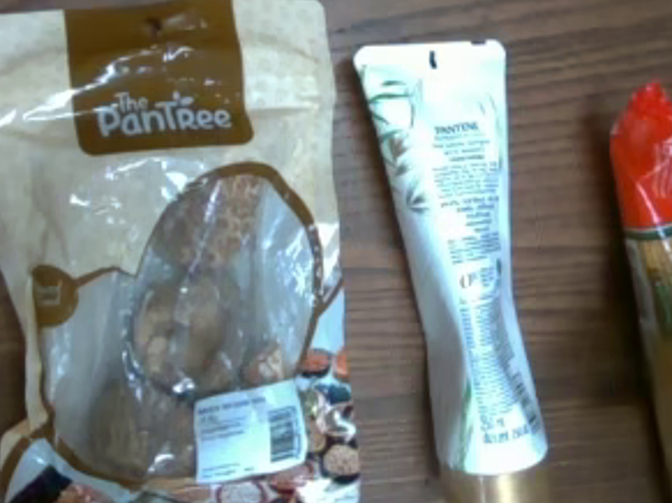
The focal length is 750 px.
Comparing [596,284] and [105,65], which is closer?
[105,65]

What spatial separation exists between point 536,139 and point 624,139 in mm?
41

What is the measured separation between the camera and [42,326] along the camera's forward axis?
28.7 centimetres

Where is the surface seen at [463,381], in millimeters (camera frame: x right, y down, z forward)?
(52, 53, 311)

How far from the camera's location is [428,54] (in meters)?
0.326

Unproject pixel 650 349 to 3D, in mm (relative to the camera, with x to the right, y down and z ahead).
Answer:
(147, 46, 356)

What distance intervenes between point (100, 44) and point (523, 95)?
195mm

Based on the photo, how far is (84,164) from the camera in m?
0.282

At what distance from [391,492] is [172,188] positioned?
17.8 cm

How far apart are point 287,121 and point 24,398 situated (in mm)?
163

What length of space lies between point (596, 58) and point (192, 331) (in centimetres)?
23.3

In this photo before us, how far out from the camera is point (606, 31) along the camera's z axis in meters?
0.366

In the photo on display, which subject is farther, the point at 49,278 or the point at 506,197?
the point at 506,197

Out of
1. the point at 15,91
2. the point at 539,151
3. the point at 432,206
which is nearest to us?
the point at 15,91

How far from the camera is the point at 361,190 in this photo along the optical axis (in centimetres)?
34.4

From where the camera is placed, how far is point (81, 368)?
0.962ft

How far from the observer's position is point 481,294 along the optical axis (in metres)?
0.314

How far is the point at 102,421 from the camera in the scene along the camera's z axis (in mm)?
299

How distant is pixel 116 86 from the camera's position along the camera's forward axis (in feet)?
0.951

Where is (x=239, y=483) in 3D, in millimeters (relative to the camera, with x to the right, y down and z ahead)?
(-41, 98, 320)

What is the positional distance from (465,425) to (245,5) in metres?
0.198

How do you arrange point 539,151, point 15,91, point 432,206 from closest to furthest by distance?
point 15,91, point 432,206, point 539,151

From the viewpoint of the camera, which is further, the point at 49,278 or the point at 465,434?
the point at 465,434
